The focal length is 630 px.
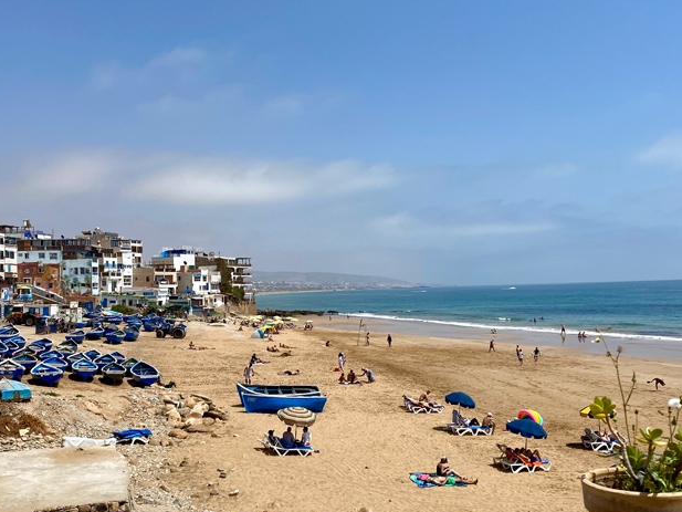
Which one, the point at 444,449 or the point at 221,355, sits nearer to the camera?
the point at 444,449

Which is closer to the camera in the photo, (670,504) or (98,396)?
(670,504)

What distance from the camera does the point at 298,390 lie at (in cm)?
2522

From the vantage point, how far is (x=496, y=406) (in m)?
26.5

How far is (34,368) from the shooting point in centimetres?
2394

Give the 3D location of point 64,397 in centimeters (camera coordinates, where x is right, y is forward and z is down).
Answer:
(-898, 2032, 461)

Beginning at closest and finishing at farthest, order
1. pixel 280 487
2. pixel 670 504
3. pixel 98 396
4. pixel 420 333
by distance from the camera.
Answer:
pixel 670 504 → pixel 280 487 → pixel 98 396 → pixel 420 333

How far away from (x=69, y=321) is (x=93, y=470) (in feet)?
148

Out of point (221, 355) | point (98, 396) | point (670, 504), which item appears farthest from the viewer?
point (221, 355)

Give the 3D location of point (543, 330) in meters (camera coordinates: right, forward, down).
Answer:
(22.68, 70.58, 8.35)

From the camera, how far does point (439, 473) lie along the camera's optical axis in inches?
598

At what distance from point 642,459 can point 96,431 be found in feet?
54.1

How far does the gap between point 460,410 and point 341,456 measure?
8.98 m

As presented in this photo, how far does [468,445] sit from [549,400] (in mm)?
10212

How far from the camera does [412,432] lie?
67.1 feet

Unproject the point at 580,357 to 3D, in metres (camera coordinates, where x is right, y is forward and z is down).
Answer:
(16.95, 44.42, 7.21)

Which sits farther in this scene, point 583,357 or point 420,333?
point 420,333

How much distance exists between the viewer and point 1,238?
7591 cm

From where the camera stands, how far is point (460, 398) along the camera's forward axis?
2192 centimetres

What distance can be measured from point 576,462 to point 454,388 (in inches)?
549

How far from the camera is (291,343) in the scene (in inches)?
2081

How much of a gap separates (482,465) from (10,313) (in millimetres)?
56491

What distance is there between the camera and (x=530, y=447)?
19.1 meters
